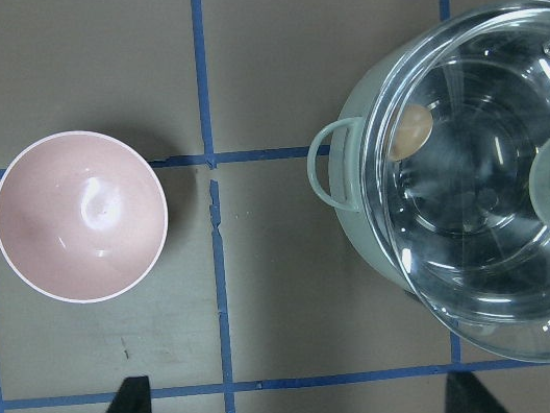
The camera depth at the surface at (77,393) is 48.9 centimeters.
The camera is separated from the surface at (10,113) by 46.7 centimeters.
The distance from the camera to the surface at (85,83) comes out to 46.9 centimeters.
The segment joining the surface at (77,393) and the surface at (448,3) has a length of 54.3 centimeters.
The surface at (448,3) lies at roughly 48.5 centimeters from the camera.
As far as I can tell, the surface at (343,20) is 48.0 centimeters from the camera.
The surface at (88,387) is at a depth of 48.9 centimeters.
Looking through the camera, the surface at (218,127) is about 47.9 centimeters away.
